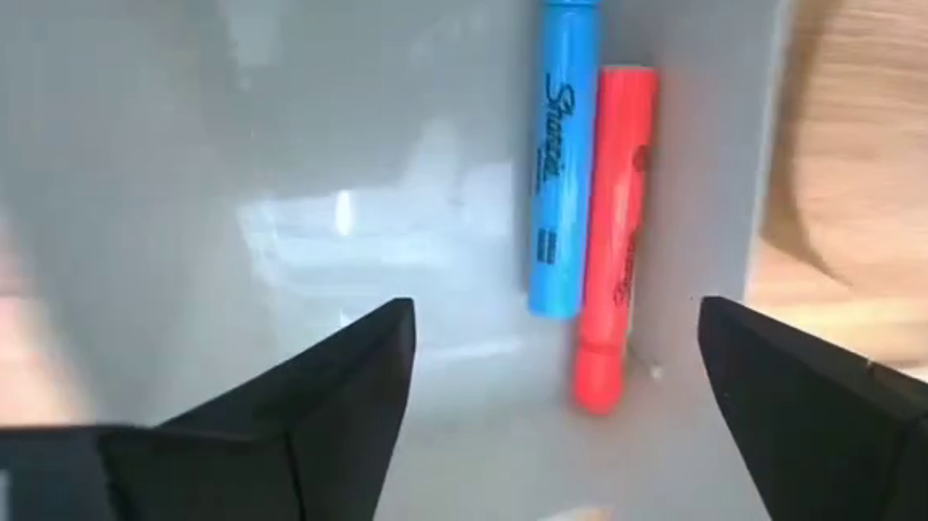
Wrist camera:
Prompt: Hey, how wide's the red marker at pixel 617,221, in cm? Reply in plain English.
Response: Measured across, the red marker at pixel 617,221 comes to 1.5 cm.

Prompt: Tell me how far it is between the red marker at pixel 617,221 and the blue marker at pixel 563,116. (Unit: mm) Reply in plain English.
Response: The segment joining the red marker at pixel 617,221 and the blue marker at pixel 563,116 has a length of 37 mm.

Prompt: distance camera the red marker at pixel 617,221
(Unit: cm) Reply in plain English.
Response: The range from the camera to the red marker at pixel 617,221 is 16.0 cm.

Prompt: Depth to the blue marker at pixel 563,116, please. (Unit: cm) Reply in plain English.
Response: The camera is separated from the blue marker at pixel 563,116 by 14.7 cm.

